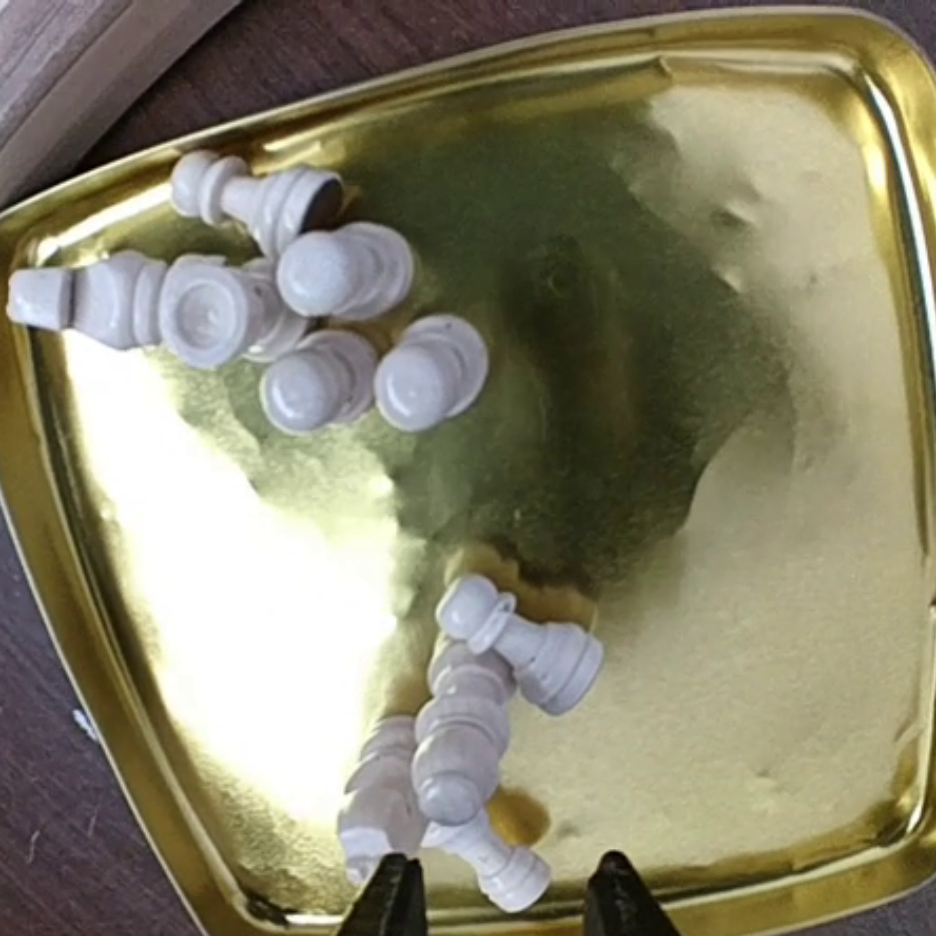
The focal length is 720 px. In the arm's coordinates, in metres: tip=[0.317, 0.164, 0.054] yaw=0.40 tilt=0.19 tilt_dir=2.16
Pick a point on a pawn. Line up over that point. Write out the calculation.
Pawn: at (553, 654)
Spot straight below the gripper: (509, 733)
Gap right in the picture ≈ 0.008 m
Gap up in the picture ≈ 0.023 m
Picture right, in the arm's axes = (cos(yaw), sin(yaw)) = (cos(0.40), sin(0.40)) = (0.921, 0.389)
Picture up, in the arm's axes = (-sin(yaw), cos(yaw)) = (-0.389, 0.921)
Move = gap right × picture right + gap up × picture up = 0.008 × (0.921, 0.389) + 0.023 × (-0.389, 0.921) = (-0.002, 0.024) m
Target = tip + move = (0.317, 0.164) + (-0.002, 0.024) = (0.315, 0.188) m
Length of the move = √((-0.002)² + 0.024²) = 0.024 m
Lined up before moving (within 0.02 m)? 0.024 ≥ 0.02, so no
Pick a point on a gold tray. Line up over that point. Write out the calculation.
Gold tray: at (726, 454)
Spot straight below the gripper: (509, 733)
Gap right in the picture ≈ 0.038 m
Gap up in the picture ≈ 0.054 m
Picture right, in the arm's axes = (cos(yaw), sin(yaw)) = (cos(0.40), sin(0.40)) = (0.921, 0.389)
Picture up, in the arm's axes = (-sin(yaw), cos(yaw)) = (-0.389, 0.921)
Move = gap right × picture right + gap up × picture up = 0.038 × (0.921, 0.389) + 0.054 × (-0.389, 0.921) = (0.014, 0.065) m
Target = tip + move = (0.317, 0.164) + (0.014, 0.065) = (0.331, 0.229) m
Length of the move = √(0.014² + 0.065²) = 0.066 m
Lined up before moving (within 0.02 m)? 0.066 ≥ 0.02, so no
